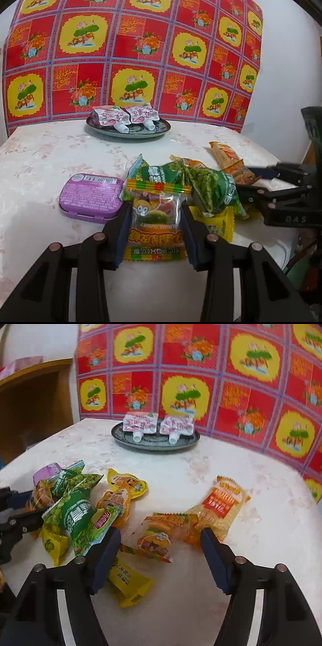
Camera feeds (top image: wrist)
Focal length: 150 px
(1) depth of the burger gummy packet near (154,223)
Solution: 9.7 cm
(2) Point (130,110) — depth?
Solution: 32.5 cm
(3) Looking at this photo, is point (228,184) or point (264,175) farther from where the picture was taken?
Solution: point (264,175)
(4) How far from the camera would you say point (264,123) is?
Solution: 67.2 cm
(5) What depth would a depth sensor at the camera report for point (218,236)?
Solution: 7.3 cm
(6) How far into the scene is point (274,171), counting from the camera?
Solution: 16.6 cm
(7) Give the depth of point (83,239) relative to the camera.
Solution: 9.2 cm
